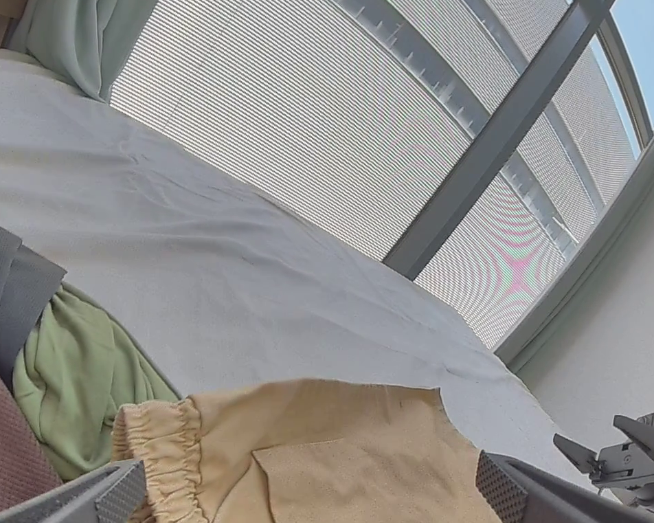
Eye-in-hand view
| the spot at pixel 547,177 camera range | 160 cm. |
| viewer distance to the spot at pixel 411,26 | 113 cm. |
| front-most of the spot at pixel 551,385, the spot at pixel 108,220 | The spot at pixel 108,220. |
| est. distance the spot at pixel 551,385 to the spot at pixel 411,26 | 196 cm. |
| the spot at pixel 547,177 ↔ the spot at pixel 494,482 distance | 190 cm. |
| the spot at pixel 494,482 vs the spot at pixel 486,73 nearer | The spot at pixel 494,482. |
